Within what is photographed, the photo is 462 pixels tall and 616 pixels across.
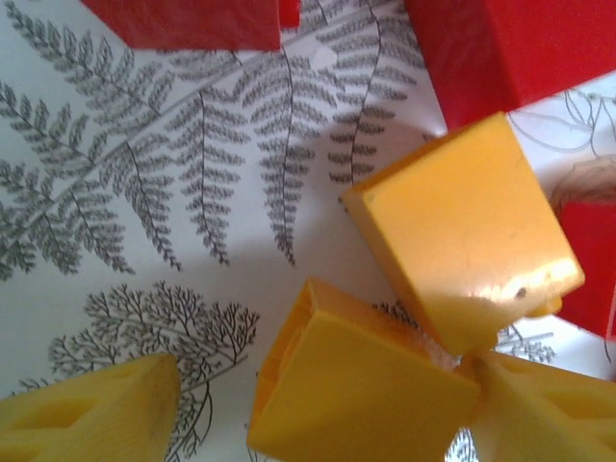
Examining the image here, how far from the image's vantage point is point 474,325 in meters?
0.07

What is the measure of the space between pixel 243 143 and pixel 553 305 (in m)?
0.08

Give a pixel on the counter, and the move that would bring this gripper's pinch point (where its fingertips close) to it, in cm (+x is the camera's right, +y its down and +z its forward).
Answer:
(145, 192), offset (-4.5, -4.5, 0.5)

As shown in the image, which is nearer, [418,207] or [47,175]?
[418,207]

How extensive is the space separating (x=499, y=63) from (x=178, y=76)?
0.246 ft

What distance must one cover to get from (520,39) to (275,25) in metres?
0.05

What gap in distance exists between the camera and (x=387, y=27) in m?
0.10

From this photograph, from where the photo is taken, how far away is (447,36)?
0.09 metres

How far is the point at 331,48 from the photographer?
0.320 ft

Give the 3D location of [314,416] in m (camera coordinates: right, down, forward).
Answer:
(0.001, 0.037, 0.075)

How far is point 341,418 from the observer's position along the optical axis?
0.07 metres

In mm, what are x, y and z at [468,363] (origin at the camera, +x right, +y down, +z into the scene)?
(36, 30, 85)

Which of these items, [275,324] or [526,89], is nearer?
[526,89]

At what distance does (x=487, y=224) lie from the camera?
72mm

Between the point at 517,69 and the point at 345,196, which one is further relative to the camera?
the point at 345,196

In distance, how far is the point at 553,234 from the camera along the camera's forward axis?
0.07 m

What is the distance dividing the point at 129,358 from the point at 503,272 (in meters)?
0.10

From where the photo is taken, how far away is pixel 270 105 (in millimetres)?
98

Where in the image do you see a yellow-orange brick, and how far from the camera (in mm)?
(356,395), 75 mm
